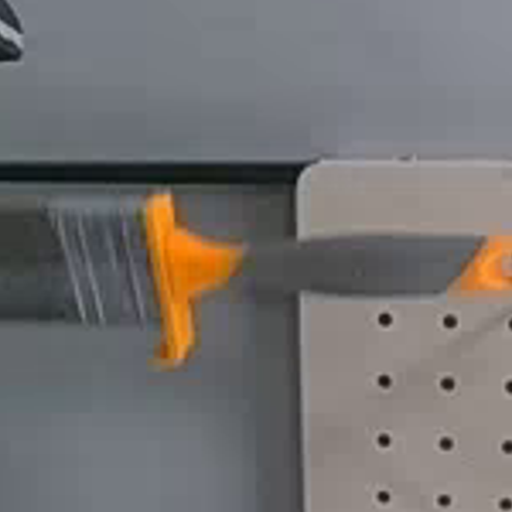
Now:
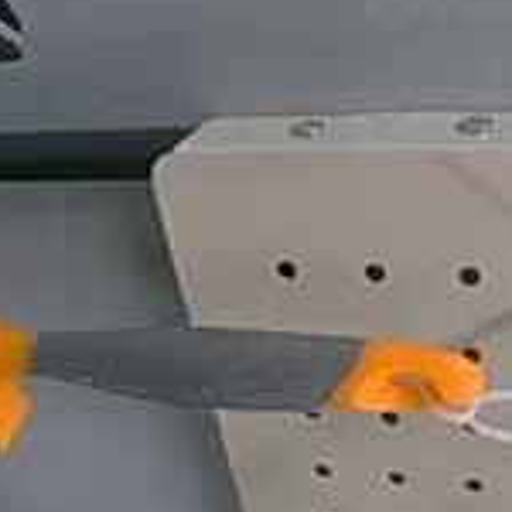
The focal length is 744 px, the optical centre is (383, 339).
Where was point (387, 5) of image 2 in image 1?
[469, 84]
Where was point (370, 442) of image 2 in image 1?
[428, 408]
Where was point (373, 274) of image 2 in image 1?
hidden
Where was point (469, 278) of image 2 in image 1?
out of view
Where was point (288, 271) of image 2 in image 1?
hidden
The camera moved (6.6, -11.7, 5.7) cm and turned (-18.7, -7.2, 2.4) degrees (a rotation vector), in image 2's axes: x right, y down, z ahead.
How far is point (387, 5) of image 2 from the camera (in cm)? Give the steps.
In image 1: (469, 84)
Lens distortion: small
With the camera's turn undone = (469, 84) rotated by (18.7, 7.2, -2.4) degrees = (574, -253)
Disparity in y = -253 − 5 = -258 px
Pixels from centre = -253 − 339 = -592 px
Depth = (focal length × move down − pixels from centre × move ahead) / disparity = (744 × (-11.7) − (-592) × 5.7) / (-258) = (-8704.8 − (-3374.4)) / (-258) = -5330.4 / (-258) = 20.7 cm
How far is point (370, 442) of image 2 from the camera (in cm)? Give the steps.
In image 1: (428, 408)
Lens distortion: small
With the camera's turn undone = (428, 408) rotated by (18.7, 7.2, -2.4) degrees = (524, 156)
Disparity in y = 156 − 442 = -286 px
Pixels from centre = 156 − 339 = -183 px
Depth = (focal length × move down − pixels from centre × move ahead) / disparity = (744 × (-11.7) − (-183) × 5.7) / (-286) = (-8704.8 − (-1043.1)) / (-286) = -7661.7 / (-286) = 26.8 cm
